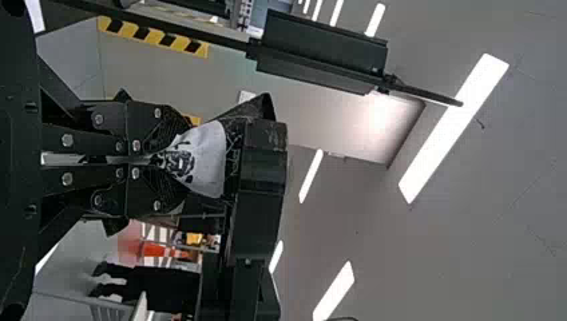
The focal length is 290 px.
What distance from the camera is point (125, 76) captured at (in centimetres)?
230.5

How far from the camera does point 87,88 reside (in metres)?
2.131

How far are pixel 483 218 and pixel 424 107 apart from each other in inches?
45.06

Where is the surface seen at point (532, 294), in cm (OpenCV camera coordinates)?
(123.7, 67.4, 142.6)

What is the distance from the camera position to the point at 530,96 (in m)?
1.636

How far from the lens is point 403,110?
256.9 cm

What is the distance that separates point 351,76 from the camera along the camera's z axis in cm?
161.4

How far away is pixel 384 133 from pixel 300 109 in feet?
2.743

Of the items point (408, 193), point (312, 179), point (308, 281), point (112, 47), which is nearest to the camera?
point (112, 47)

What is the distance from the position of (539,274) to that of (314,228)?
3420 mm

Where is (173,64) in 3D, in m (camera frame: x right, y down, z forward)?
(-0.873, -0.748, 2.274)

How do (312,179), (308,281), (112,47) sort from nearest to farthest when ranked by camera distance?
1. (112,47)
2. (308,281)
3. (312,179)

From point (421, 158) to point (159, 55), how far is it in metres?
2.297

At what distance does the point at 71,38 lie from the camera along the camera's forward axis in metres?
1.826

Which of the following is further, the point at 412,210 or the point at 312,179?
the point at 312,179

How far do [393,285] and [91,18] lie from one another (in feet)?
10.344

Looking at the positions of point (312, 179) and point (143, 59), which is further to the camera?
point (312, 179)

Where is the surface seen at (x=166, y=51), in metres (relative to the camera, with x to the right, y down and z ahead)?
(-0.904, -0.833, 2.217)

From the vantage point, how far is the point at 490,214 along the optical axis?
5.702 feet

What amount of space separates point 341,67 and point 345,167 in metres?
2.556

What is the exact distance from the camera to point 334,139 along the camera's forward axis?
8.911 feet

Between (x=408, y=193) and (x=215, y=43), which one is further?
(x=408, y=193)

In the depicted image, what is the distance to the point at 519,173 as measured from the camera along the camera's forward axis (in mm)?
1612
